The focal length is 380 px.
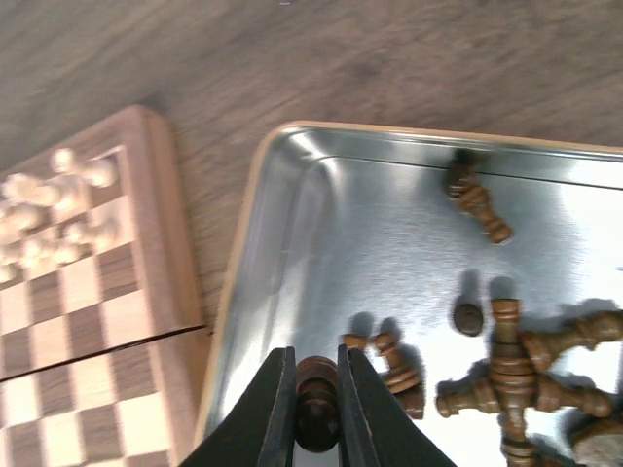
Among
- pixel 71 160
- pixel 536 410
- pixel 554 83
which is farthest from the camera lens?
pixel 71 160

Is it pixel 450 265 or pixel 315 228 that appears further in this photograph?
pixel 315 228

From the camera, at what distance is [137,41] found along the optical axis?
276 mm

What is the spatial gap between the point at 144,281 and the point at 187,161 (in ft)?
0.270

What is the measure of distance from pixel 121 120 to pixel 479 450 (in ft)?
0.887

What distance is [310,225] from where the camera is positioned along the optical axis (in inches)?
8.38

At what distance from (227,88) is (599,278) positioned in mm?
228

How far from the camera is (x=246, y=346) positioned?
0.189 metres

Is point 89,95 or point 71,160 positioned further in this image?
point 89,95

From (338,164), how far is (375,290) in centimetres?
7.2

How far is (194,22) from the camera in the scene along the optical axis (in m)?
0.261

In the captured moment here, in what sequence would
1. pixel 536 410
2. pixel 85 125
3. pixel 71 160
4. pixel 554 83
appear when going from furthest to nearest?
pixel 85 125, pixel 71 160, pixel 554 83, pixel 536 410

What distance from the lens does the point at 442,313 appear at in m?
0.185

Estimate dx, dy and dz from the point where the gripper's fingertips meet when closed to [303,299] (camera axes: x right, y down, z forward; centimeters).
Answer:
(-0.5, 0.2, 11.4)

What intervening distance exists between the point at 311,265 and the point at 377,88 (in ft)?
0.346

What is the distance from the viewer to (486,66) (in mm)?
194

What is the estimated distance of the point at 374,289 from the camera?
197mm

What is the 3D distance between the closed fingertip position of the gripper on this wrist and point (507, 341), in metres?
0.109

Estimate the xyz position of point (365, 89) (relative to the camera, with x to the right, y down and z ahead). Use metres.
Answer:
(0.032, -0.081, 0.214)

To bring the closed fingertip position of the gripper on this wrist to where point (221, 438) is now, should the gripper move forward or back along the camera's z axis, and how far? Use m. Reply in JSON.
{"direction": "back", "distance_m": 0.041}

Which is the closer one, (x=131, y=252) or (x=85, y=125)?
(x=131, y=252)

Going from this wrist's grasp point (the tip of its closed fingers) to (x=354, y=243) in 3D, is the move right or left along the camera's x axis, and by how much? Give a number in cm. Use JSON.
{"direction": "right", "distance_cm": 2.3}

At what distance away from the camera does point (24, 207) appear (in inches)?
9.73

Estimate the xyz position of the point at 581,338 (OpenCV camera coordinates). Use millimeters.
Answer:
(114, 44, 157)

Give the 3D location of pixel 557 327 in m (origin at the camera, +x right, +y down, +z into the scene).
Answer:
(0.111, 0.042, 0.168)

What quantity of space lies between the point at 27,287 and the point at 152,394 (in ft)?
0.396

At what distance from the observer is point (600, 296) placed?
0.538ft
